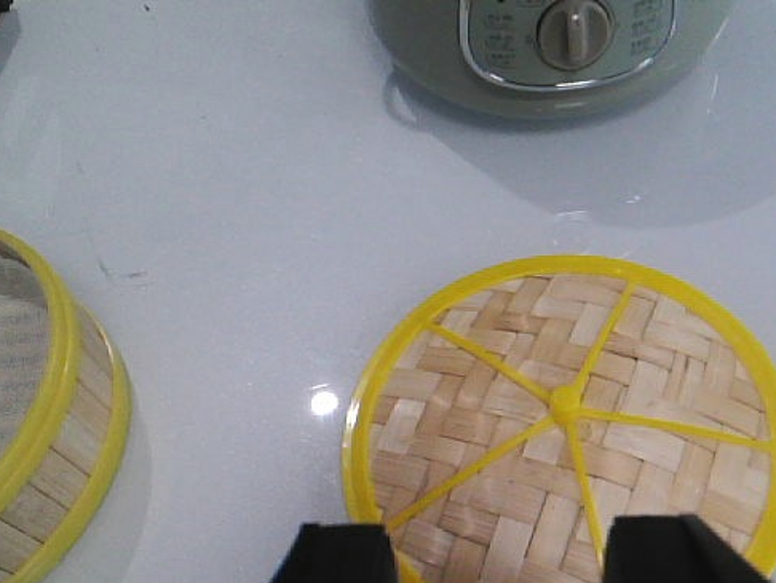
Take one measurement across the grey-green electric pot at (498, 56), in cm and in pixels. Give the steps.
Actual size ≈ 19.1 cm
Edge pixels: (395, 59), (696, 59)
Apparent size = 696 - 395 = 301 px
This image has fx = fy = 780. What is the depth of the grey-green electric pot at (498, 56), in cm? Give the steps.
Distance = focal length · actual size / apparent size = 780 · 19.1 / 301 = 49.5 cm
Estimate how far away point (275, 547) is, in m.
0.382
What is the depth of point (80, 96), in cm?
56.8
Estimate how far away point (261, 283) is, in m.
0.468
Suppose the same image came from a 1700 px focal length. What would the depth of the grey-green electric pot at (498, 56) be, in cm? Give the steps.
Distance = focal length · actual size / apparent size = 1700 · 19.1 / 301 = 107.9 cm
